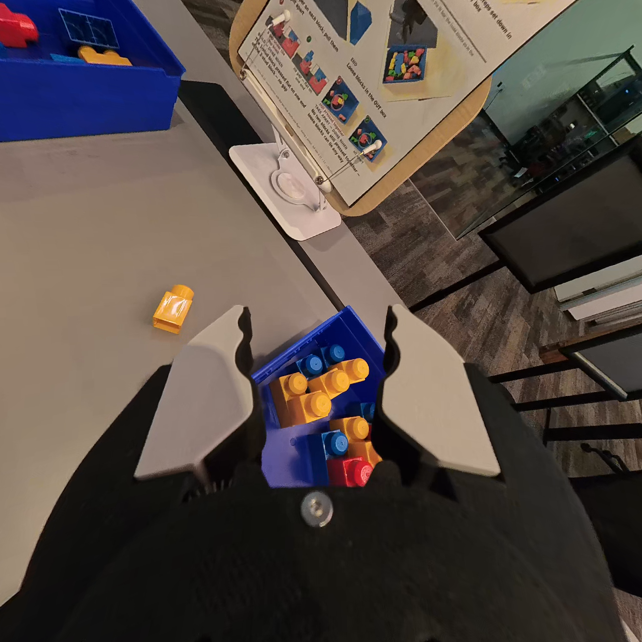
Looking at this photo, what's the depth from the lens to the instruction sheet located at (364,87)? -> 347mm
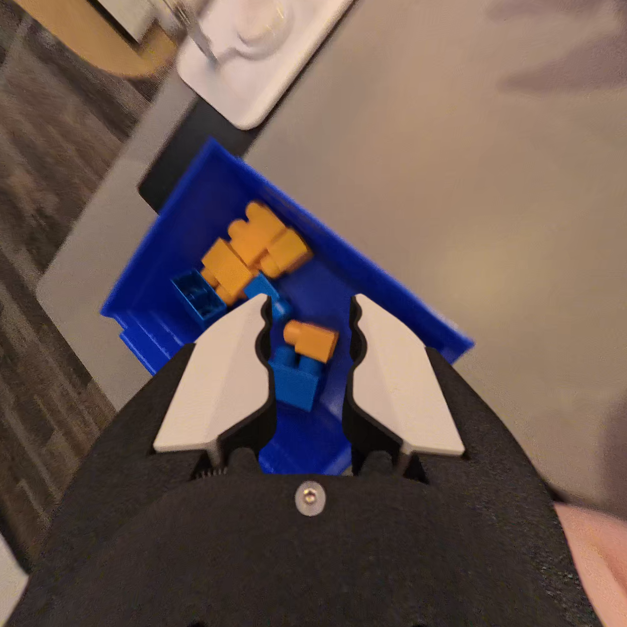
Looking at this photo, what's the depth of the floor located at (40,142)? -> 1541mm
